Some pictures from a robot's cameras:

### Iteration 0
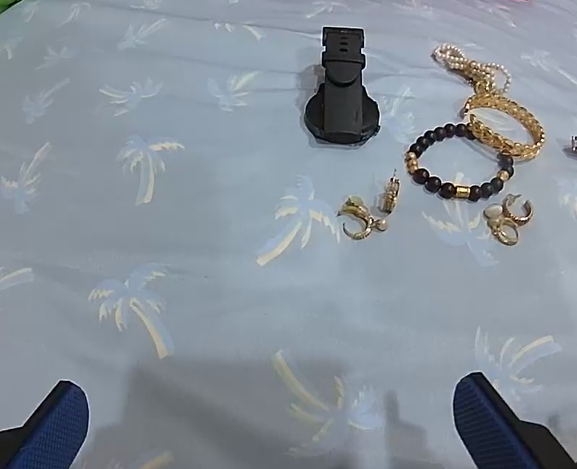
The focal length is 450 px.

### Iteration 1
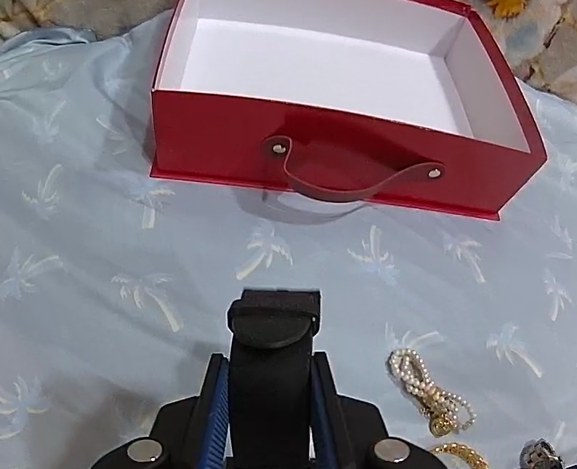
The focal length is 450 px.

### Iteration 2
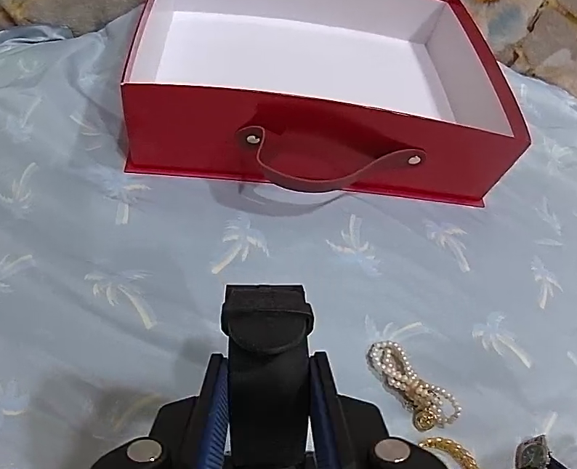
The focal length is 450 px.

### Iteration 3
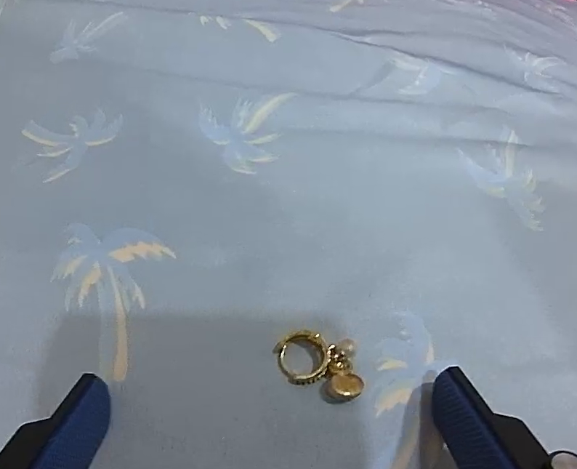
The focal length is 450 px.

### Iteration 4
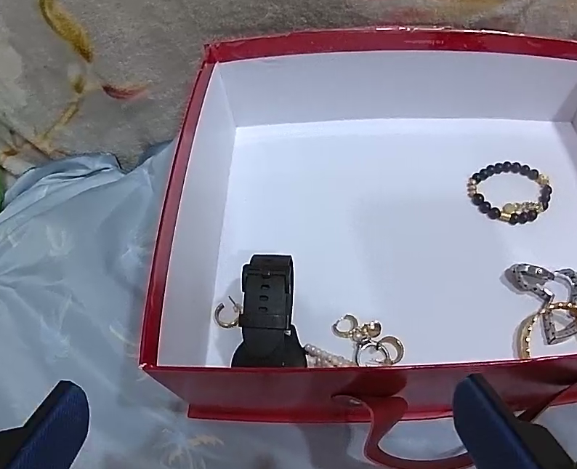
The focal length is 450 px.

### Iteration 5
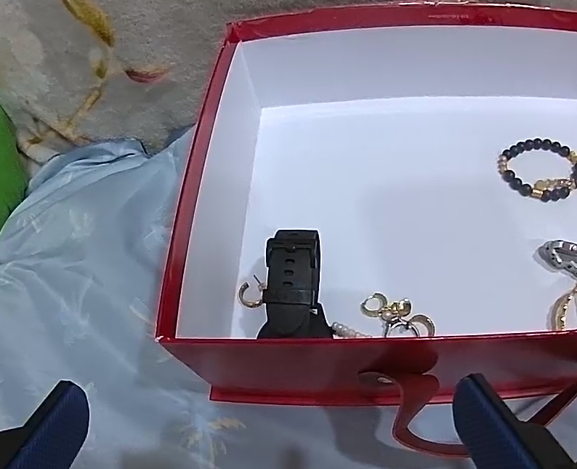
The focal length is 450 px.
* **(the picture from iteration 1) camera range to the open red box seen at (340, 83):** 0.459 metres
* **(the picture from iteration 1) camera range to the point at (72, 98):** 0.376 metres
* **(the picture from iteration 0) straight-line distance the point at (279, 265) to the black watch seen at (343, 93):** 0.112 metres
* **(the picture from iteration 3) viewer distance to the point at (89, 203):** 0.154 metres
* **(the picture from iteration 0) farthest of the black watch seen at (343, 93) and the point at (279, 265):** the black watch seen at (343, 93)
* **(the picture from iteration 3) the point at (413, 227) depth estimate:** 0.150 metres
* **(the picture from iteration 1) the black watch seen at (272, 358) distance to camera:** 0.107 metres
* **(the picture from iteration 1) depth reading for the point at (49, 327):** 0.244 metres
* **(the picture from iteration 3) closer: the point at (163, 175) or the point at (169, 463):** the point at (169, 463)
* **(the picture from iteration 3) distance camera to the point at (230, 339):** 0.125 metres
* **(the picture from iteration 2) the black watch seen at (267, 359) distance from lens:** 0.107 metres
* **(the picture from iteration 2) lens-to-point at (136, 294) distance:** 0.265 metres
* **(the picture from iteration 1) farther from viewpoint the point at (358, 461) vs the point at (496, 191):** the point at (496, 191)
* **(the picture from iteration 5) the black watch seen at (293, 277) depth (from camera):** 0.231 metres
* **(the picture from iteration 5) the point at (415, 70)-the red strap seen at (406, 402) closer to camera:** the red strap seen at (406, 402)
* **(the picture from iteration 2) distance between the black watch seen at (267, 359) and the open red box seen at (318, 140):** 0.244 metres
